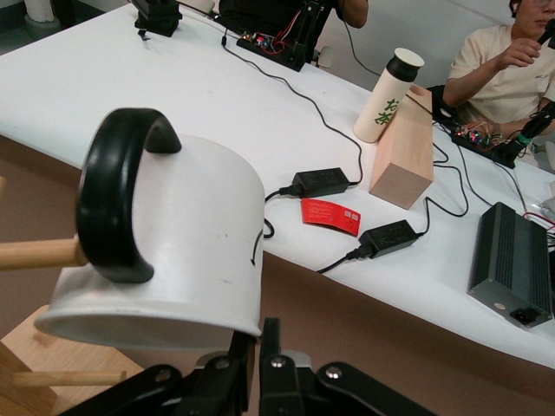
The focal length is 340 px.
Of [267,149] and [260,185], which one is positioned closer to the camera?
[260,185]

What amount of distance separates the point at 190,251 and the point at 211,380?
43 mm

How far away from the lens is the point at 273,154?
2.269 feet

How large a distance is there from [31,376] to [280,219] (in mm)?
409

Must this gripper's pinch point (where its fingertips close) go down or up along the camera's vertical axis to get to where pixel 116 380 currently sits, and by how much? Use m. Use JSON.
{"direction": "down", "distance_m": 0.057}

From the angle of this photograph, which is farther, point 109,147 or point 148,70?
point 148,70

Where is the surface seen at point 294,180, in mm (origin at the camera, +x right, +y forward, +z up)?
(27, 638, 59)

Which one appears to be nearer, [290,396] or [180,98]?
[290,396]

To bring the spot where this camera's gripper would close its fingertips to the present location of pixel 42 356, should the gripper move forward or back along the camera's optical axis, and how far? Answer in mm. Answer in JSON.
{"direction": "forward", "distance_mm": 189}

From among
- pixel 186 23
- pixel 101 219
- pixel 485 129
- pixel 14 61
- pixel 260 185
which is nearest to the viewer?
pixel 101 219

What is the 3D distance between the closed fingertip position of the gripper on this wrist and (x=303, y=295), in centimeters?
34.5

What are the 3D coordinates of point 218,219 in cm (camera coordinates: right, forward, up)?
(-2.5, 13.4, -0.3)

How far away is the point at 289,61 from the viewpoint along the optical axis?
0.935 m

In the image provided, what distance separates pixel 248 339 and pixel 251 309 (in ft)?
0.049

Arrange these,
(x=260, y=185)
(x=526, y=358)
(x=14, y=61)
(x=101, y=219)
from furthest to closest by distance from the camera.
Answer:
(x=14, y=61), (x=526, y=358), (x=260, y=185), (x=101, y=219)

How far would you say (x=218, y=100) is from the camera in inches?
29.61

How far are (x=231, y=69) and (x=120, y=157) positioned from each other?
2.751 feet

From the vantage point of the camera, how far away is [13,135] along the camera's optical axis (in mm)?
539

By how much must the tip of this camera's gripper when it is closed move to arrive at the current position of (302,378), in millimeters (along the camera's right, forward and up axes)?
(18, -48, 4)

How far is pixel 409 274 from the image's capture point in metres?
0.599

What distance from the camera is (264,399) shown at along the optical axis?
0.300 feet

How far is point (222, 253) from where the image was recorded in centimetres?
12.8

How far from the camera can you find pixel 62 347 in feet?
1.196

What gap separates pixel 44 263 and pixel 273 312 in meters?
0.387

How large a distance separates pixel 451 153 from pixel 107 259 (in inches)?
38.38

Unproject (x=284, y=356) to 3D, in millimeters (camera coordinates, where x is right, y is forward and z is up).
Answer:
(2, 122, -53)

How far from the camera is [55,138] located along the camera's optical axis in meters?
0.559
